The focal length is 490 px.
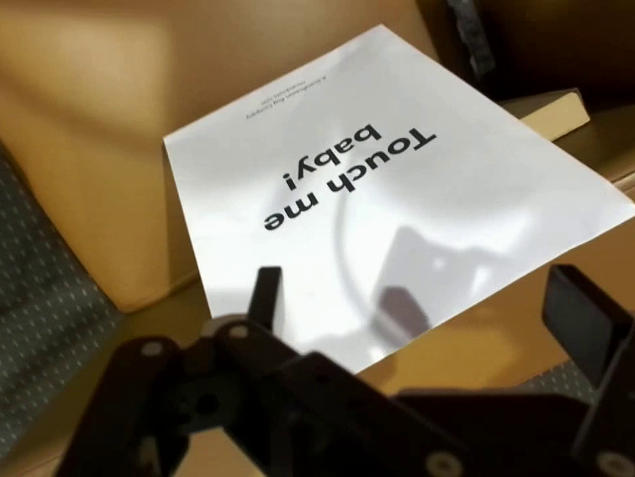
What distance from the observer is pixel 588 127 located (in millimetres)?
355

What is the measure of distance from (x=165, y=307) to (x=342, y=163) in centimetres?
26.8

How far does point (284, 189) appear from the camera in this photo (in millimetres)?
348

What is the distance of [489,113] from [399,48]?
0.425ft

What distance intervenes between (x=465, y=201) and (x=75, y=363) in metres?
1.023

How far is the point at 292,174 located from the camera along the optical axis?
35.5 centimetres

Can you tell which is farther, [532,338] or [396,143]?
[396,143]

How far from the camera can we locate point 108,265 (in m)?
0.527

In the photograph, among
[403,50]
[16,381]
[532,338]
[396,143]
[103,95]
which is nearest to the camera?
[532,338]

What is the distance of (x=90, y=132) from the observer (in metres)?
0.477

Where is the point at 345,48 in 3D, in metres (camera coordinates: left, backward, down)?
(-0.026, -0.446, -0.175)

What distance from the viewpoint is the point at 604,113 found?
364 millimetres

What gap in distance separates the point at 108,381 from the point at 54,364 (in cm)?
111.2

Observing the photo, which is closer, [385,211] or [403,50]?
[385,211]

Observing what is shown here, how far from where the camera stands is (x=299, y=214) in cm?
32.6

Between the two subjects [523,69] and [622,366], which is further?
[523,69]

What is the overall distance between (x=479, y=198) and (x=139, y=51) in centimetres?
35.3

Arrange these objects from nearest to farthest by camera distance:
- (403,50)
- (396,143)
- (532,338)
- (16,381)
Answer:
1. (532,338)
2. (396,143)
3. (403,50)
4. (16,381)

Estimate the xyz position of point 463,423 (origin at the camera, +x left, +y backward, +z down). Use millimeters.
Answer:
(-27, -89, 34)

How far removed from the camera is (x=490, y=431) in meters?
0.087

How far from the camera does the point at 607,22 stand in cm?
34.8

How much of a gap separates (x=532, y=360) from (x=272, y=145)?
0.243 meters

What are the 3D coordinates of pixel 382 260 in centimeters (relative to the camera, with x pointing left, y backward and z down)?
(-3.8, -27.9, 1.3)
